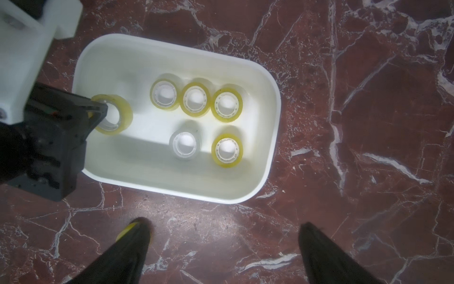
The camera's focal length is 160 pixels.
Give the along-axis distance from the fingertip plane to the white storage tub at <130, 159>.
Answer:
The approach depth from the fingertips to the white storage tub at <130, 159> is about 142 millimeters.
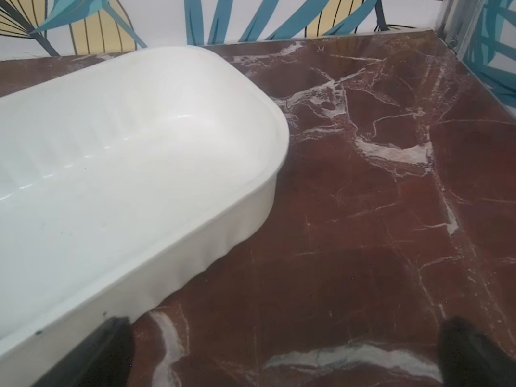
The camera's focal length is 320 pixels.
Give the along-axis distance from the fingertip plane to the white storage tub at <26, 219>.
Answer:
The approach depth from the fingertips to the white storage tub at <26, 219> is about 124 millimeters.
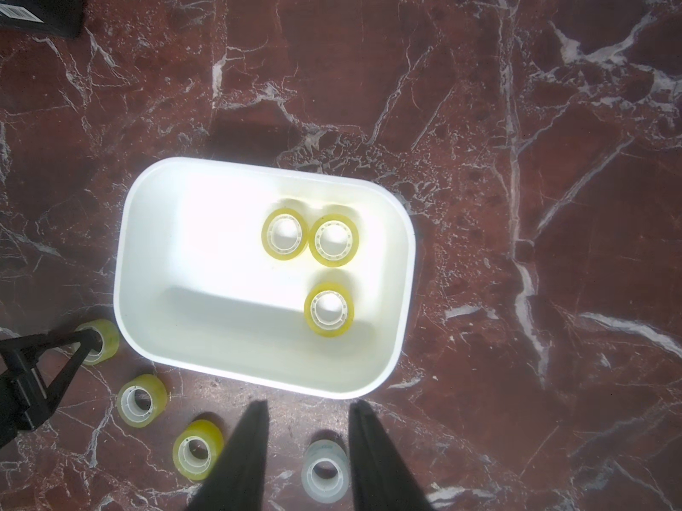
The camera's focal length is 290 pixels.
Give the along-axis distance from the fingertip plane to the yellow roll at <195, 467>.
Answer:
The approach depth from the fingertips to the yellow roll at <195, 467> is about 109 millimeters.
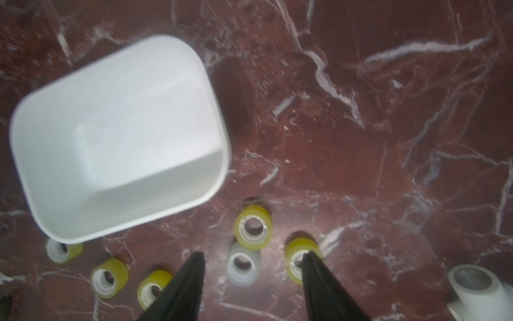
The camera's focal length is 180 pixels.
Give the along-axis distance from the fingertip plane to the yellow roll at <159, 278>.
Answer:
The approach depth from the fingertips to the yellow roll at <159, 278> is about 93 millimeters.
